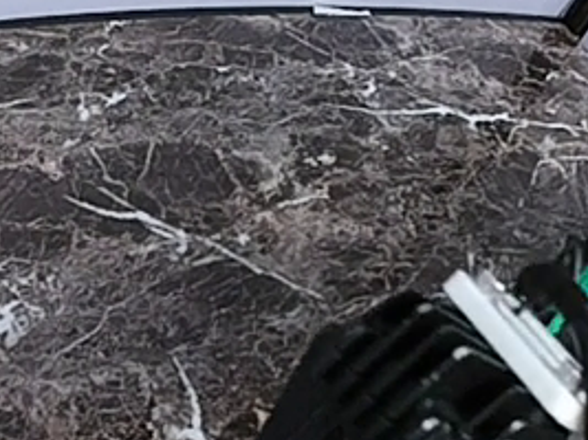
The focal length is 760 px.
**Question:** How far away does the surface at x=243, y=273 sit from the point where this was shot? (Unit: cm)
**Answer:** Somewhere near 46.0 cm.

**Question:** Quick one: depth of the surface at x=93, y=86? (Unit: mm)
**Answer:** I'd say 519 mm.

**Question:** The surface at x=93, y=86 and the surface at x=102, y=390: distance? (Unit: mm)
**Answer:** Just about 232 mm.

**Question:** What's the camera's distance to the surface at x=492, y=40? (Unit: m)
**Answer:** Roughly 0.764 m.

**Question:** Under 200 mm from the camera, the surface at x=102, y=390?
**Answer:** no

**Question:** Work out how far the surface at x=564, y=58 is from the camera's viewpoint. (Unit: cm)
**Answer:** The surface at x=564, y=58 sits about 80.8 cm away.

